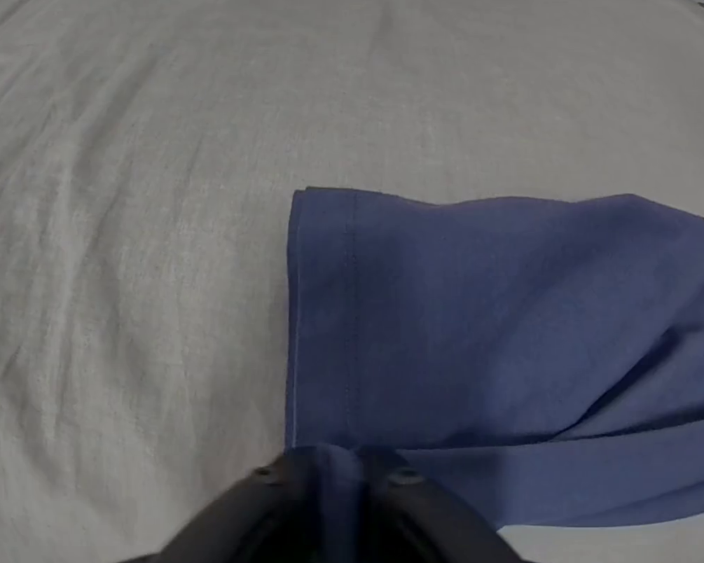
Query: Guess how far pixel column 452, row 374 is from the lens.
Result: 13.4 cm.
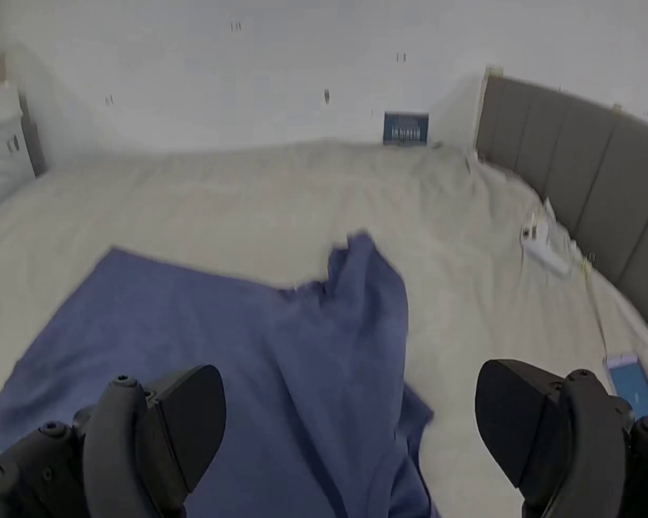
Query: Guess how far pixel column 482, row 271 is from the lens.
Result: 45.2 cm.
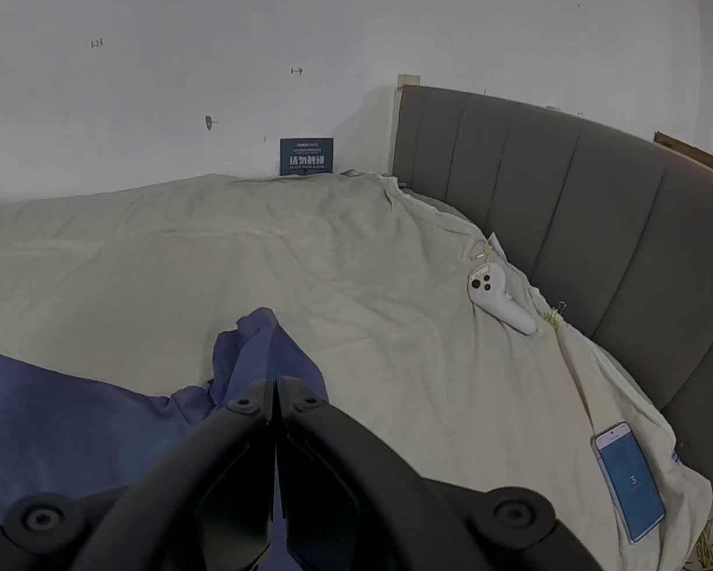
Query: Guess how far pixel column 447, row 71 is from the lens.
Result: 100.2 cm.
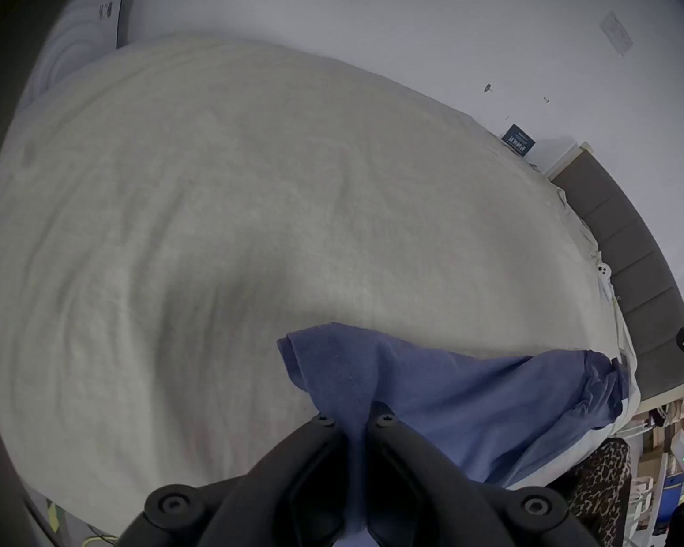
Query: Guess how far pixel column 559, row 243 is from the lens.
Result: 49.9 cm.
